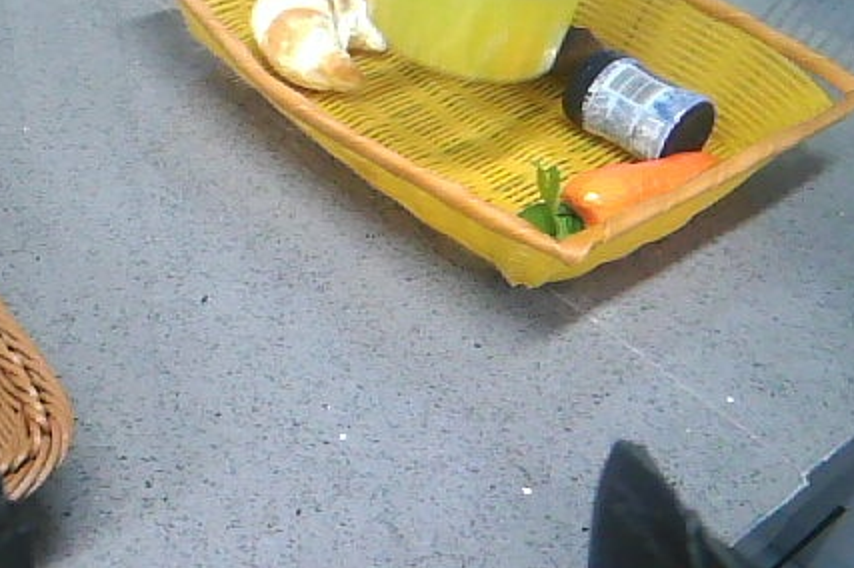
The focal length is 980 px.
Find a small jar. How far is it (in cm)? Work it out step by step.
Position in the image: (621, 103)
Opposite edges: (571, 74), (704, 143)
Size in the image = sqrt((704 - 571)^2 + (143 - 74)^2) = 150 px
Physical size ≈ 8.8 cm
Distance from the camera = focal length * physical size / size in the image = 980 * 8.8 / 150 = 57.5 cm
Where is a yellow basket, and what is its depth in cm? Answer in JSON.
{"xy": [451, 147], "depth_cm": 59.3}
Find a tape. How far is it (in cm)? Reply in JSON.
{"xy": [465, 23], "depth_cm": 48.8}
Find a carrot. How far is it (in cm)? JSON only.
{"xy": [599, 193], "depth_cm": 49.5}
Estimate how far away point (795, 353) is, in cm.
48.4
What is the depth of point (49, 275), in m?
0.489
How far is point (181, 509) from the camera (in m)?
0.389
